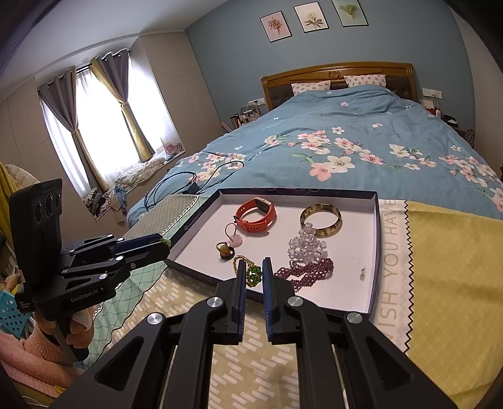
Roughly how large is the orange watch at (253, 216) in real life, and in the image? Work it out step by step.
Physical size ≈ 6.2 cm
Edges: (245, 231), (265, 199)
Size in the image = sqrt((265 - 245)^2 + (231 - 199)^2) = 38 px
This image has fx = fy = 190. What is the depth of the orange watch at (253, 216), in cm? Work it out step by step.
Depth = focal length * physical size / size in the image = 190 * 6.2 / 38 = 31.0 cm
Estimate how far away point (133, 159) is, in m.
2.16
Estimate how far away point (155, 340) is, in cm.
5.4
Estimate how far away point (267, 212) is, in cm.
32.3
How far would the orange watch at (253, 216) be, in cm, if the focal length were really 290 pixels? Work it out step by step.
Depth = focal length * physical size / size in the image = 290 * 6.2 / 38 = 47.3 cm
